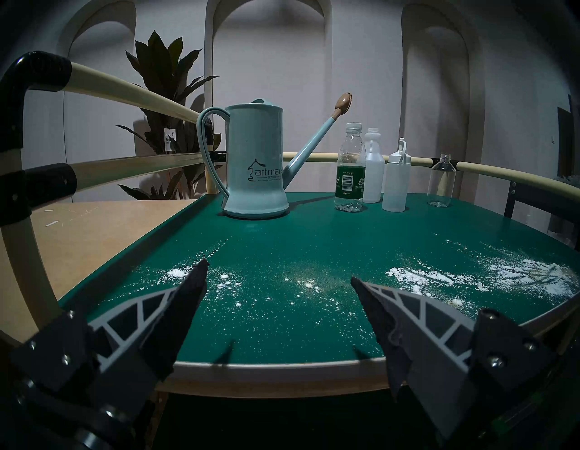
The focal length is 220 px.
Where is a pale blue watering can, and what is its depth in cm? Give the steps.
Position in the image: (254, 192)
Edges: (273, 104), (281, 214)
Apparent size = √((281 − 273)² + (214 − 104)²) = 110 px
Physical size ≈ 20.0 cm
Distance from the camera = focal length × physical size / apparent size = 220 × 20.0 / 110 = 40.0 cm
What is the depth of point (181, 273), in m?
0.23
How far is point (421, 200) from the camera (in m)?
0.61
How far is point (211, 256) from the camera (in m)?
0.27
